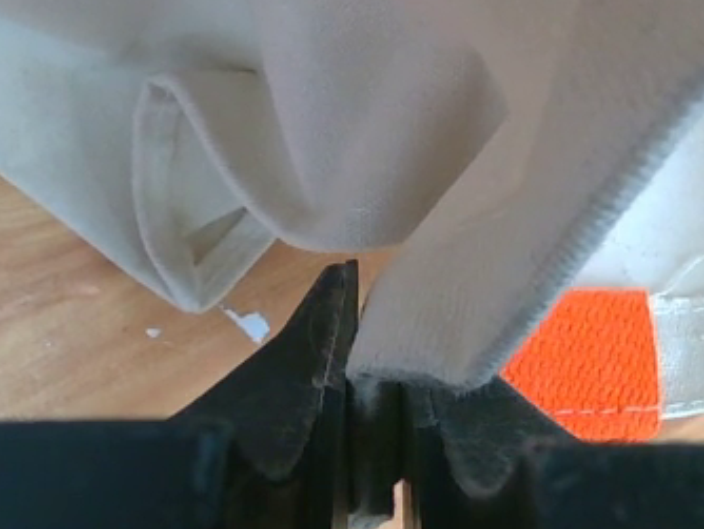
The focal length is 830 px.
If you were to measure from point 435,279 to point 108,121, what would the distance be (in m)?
0.148

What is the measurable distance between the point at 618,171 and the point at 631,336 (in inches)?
3.79

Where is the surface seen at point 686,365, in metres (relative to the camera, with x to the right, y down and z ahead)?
(0.069, 0.021, 0.169)

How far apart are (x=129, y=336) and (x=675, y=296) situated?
0.148 m

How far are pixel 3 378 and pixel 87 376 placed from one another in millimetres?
22

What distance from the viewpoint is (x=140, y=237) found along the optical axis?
9.12 inches

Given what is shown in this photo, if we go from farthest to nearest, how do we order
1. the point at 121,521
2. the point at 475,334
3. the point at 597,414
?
the point at 597,414 → the point at 475,334 → the point at 121,521

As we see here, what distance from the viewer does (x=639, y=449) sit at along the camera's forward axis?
0.034m

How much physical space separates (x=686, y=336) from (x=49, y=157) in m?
0.166

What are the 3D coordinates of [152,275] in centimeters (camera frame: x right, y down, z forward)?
(-5.5, 0.3, 23.3)

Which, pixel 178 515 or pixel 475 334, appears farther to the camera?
pixel 475 334

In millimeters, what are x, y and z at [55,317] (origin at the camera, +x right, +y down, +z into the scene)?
(-82, 14, 233)

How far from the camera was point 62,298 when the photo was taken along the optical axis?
0.766 ft

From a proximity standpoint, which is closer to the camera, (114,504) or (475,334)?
(114,504)

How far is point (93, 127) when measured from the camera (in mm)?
223

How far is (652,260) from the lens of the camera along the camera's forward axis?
176 mm

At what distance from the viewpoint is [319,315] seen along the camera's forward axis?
0.389ft

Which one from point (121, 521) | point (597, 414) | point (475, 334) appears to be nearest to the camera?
point (121, 521)

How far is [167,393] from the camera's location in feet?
0.798

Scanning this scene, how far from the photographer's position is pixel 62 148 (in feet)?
0.735

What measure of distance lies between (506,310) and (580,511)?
59 millimetres

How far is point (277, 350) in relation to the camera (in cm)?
10.5
